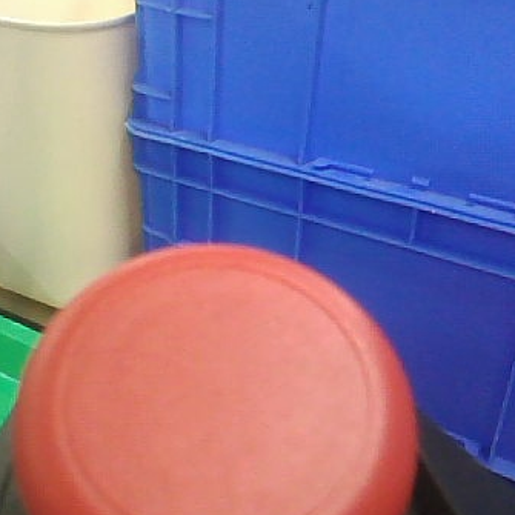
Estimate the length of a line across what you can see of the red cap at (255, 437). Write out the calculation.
Physical size: about 3.9 cm
Edge pixels: (16, 437), (415, 437)
Apparent size = 415 - 16 = 399 px
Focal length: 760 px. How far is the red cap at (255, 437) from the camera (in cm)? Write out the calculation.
Distance from the camera = focal length * physical size / apparent size = 760 * 3.9 / 399 = 7.4 cm
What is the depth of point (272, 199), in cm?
47.1
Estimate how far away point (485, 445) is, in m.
0.459
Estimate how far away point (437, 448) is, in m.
0.090
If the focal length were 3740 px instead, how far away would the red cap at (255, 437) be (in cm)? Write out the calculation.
Distance from the camera = focal length * physical size / apparent size = 3740 * 3.9 / 399 = 36.6 cm
